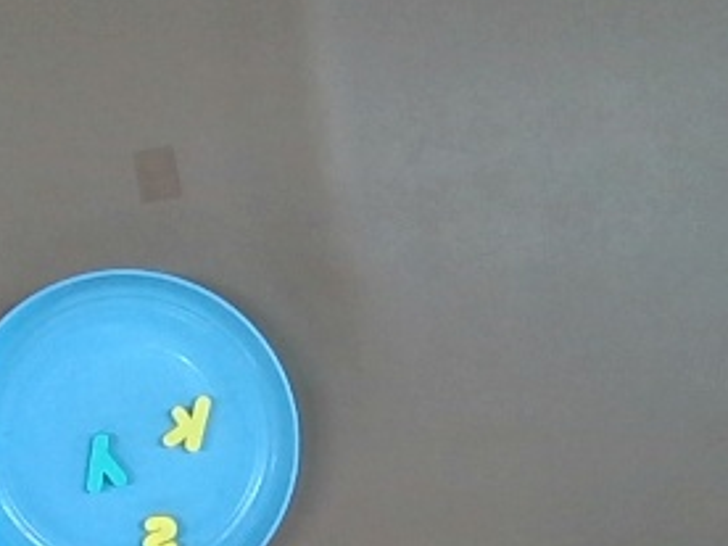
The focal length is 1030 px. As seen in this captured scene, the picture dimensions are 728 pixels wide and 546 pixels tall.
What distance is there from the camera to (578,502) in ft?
2.079

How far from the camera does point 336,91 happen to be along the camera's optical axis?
614mm

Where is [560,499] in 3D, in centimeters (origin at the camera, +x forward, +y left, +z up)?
(63.1, -11.7, -13.8)

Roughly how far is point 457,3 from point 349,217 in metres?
0.138

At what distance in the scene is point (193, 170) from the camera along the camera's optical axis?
0.596 meters

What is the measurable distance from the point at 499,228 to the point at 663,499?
19.3cm

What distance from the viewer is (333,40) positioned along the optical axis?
61.5 centimetres

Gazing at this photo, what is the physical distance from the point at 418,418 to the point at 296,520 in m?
0.095

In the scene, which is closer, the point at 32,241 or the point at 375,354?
the point at 32,241

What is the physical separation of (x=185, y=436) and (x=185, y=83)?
0.204 meters

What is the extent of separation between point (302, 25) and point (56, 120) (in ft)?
0.498

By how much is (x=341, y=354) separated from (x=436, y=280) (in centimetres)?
7.1

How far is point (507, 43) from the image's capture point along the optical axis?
635mm

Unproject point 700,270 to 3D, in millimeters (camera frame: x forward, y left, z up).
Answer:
(654, -197, -1)

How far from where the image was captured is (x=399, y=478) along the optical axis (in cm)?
61.3

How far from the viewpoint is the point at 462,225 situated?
0.626m

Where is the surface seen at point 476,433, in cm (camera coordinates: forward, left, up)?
(62.3, -6.5, -9.7)

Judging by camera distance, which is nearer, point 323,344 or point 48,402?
point 48,402

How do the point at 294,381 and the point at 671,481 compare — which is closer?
the point at 294,381

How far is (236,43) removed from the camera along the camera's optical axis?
1.980 ft

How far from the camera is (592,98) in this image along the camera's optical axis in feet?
2.114
